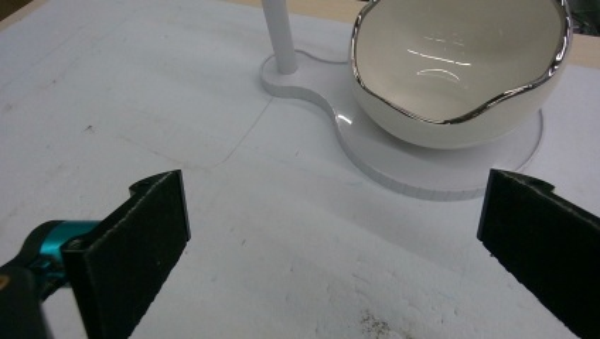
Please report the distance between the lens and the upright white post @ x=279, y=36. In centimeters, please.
27.8 centimeters
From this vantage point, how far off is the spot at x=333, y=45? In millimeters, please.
339 millimeters
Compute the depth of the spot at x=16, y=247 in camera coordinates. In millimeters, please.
255 millimeters
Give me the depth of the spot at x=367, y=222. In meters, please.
0.231 meters
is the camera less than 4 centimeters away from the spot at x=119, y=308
No
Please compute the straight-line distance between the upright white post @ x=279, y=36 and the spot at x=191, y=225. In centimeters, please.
18.2 centimeters
